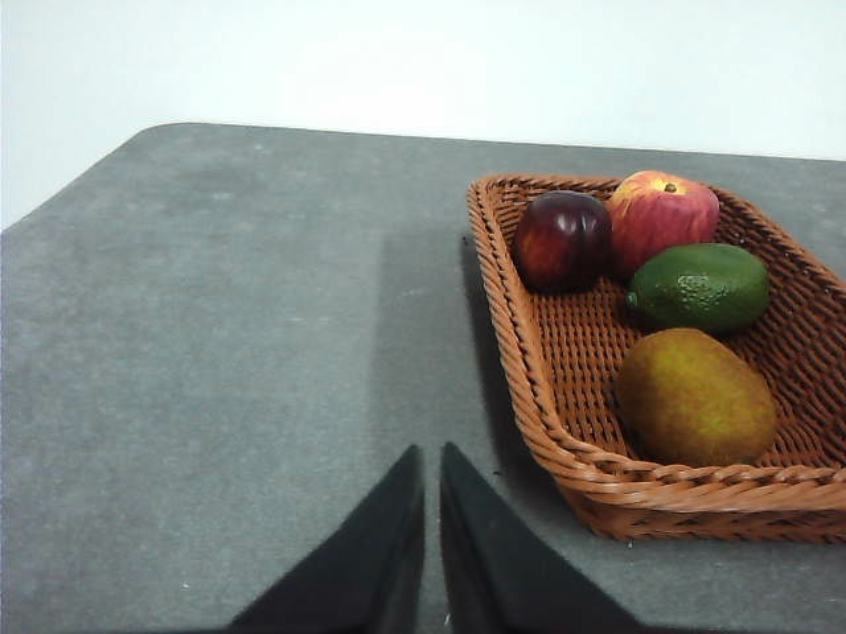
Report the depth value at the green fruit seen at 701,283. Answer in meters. 0.328 meters
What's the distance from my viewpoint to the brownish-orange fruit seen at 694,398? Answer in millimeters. 248 millimeters
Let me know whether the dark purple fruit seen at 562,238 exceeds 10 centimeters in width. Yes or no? No
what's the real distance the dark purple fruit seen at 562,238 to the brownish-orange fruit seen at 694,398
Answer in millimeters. 146 millimeters
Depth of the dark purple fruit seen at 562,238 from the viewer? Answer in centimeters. 36.5 centimeters
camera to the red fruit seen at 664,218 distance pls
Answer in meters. 0.367 meters
